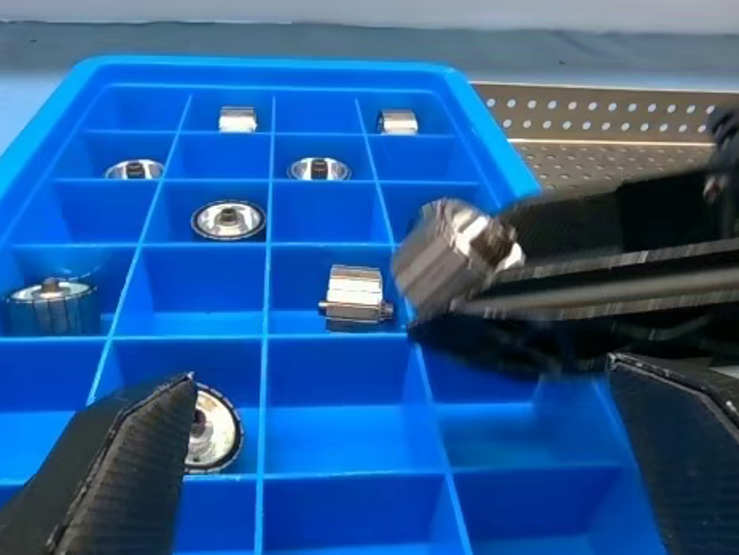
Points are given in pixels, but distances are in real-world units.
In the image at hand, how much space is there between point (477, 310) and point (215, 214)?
0.567 ft

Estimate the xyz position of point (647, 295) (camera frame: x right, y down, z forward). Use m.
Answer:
(0.049, 0.003, 0.112)

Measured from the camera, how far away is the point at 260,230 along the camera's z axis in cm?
27.2

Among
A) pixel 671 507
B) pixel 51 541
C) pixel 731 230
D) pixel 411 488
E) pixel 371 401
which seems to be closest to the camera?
pixel 51 541

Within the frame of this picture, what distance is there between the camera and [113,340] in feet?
0.641

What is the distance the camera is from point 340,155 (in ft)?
1.072

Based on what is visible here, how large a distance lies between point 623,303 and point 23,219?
22.0cm

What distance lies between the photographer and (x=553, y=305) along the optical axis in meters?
0.118

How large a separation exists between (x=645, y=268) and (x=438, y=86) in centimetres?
27.8

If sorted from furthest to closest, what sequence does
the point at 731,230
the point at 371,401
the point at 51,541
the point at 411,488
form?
the point at 371,401 → the point at 411,488 → the point at 731,230 → the point at 51,541

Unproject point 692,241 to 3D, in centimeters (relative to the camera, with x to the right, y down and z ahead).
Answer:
(6.9, -0.8, 13.7)

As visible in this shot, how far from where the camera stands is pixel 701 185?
134 mm

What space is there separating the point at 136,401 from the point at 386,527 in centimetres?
12.2

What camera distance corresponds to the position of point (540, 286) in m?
0.121

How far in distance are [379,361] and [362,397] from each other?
0.74 inches

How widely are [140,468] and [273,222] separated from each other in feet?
0.700

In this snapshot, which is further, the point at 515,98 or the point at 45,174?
the point at 515,98

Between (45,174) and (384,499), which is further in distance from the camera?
(45,174)

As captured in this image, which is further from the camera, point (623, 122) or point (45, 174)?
point (623, 122)

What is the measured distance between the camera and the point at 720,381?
8.1 cm

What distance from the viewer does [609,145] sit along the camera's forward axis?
1.796 ft

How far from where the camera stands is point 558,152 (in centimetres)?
52.1

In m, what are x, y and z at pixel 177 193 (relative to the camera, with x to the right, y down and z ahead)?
(-0.083, -0.036, 0.272)
